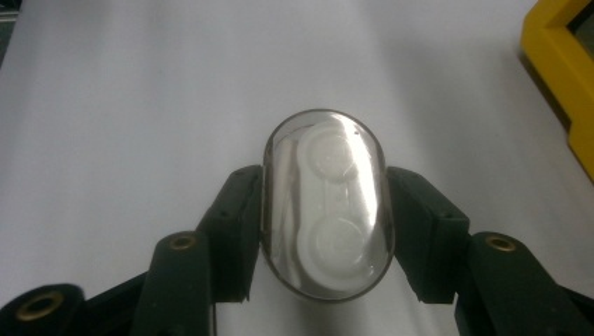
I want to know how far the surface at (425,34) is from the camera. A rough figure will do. Close to 20cm.
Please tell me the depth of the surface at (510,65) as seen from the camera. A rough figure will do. Somewhere near 19cm.
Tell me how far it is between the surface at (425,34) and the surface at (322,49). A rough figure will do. About 7cm.
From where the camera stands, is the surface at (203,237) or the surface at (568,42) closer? That would be the surface at (203,237).
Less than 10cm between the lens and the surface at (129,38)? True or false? False.
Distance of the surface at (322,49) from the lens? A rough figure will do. It's about 18cm away.
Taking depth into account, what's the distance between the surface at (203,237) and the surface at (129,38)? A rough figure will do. About 16cm.
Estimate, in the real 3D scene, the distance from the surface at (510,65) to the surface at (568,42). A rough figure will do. Close to 3cm.
